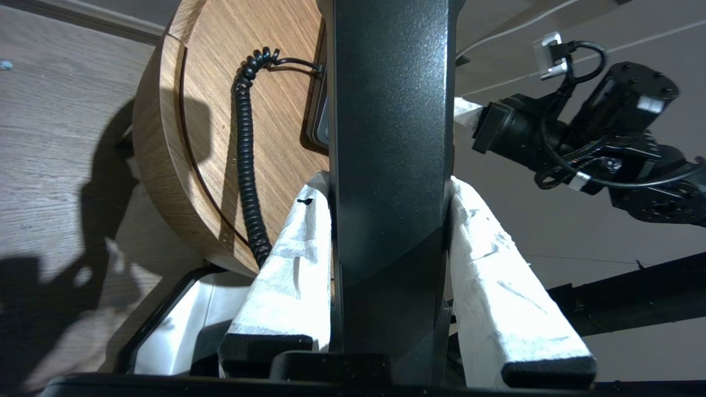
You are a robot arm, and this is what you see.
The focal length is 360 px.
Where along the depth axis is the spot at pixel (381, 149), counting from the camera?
Depth: 11.6 centimetres.
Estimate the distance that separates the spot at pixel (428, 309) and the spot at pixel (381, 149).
I get 6.0 centimetres.
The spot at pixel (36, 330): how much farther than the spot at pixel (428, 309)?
Something like 55.5 centimetres.
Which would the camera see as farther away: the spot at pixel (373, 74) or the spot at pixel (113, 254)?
The farther one is the spot at pixel (113, 254).
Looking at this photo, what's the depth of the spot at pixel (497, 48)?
About 84.8 centimetres from the camera.
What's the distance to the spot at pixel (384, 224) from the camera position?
About 12.2 centimetres.
